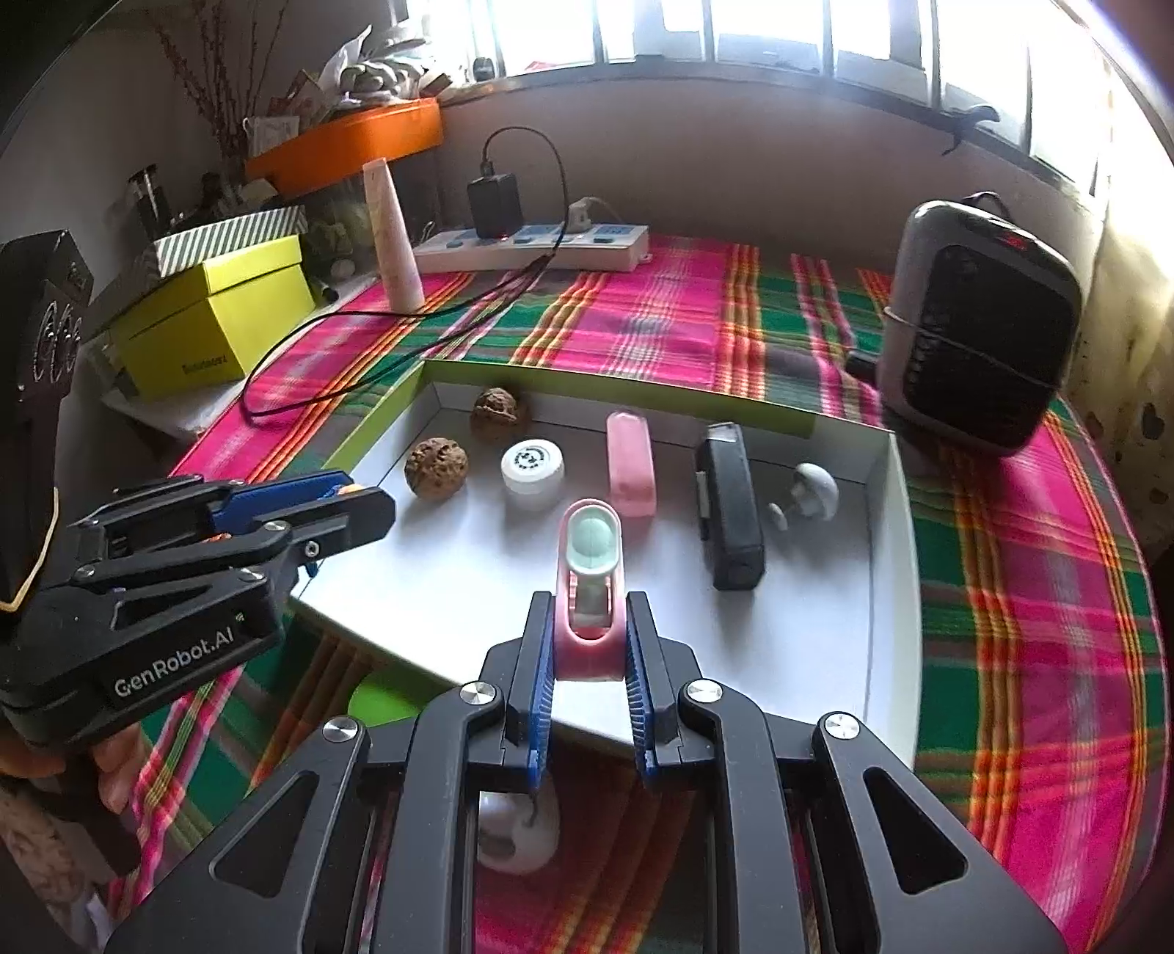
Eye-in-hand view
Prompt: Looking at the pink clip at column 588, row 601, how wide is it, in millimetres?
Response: 17

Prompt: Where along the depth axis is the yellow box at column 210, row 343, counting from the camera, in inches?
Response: 12.4

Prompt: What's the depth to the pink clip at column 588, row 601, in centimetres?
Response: 11.3

